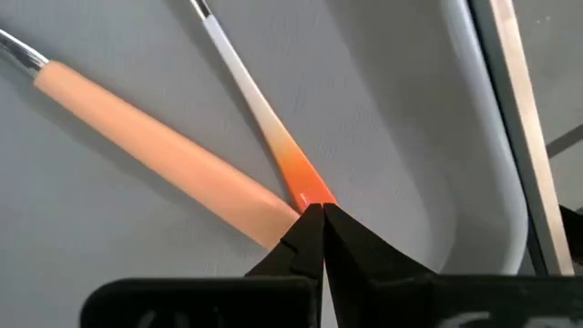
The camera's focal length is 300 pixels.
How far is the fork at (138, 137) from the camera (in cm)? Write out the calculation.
Actual span: about 1.4 cm
Edges: (129, 153), (152, 118)
Span in the image = sqrt((152 - 129)^2 + (153 - 118)^2) = 42 px
Depth = focal length * actual span / span in the image = 300 * 1.4 / 42 = 10.0 cm
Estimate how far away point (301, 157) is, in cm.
10.5
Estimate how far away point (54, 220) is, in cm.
10.0
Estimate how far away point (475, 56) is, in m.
0.091
